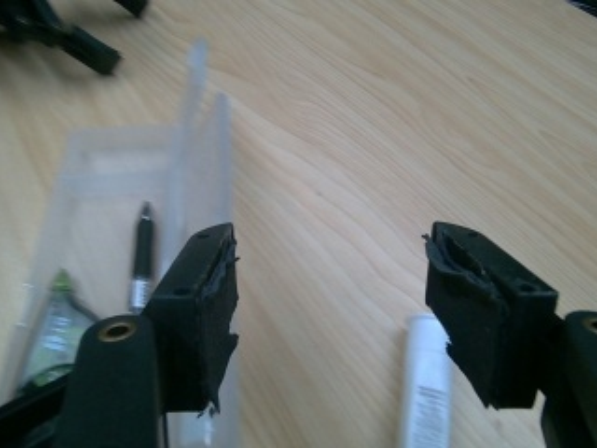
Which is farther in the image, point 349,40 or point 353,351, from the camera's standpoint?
point 349,40

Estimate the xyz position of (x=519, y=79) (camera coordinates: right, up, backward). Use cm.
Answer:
(19.1, 12.5, -34.9)

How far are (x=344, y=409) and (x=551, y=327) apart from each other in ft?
0.507

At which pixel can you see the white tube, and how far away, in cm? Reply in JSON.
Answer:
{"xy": [424, 387], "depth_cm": 18.8}

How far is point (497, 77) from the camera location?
1.147 ft

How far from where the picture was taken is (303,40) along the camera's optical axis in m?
0.371

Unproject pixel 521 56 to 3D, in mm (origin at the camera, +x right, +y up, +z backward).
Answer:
(203, 152, -367)

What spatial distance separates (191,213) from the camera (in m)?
0.264

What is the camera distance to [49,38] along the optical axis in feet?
0.997

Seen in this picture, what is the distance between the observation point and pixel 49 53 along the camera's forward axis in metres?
0.350

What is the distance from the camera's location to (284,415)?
20.0cm

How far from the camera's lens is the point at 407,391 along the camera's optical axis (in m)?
0.191

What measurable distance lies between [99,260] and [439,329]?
197 mm

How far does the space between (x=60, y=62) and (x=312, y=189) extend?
0.250 metres

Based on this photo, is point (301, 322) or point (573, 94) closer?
point (301, 322)

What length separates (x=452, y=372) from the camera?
195mm

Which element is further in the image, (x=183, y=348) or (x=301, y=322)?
(x=301, y=322)

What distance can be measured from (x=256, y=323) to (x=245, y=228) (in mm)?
63
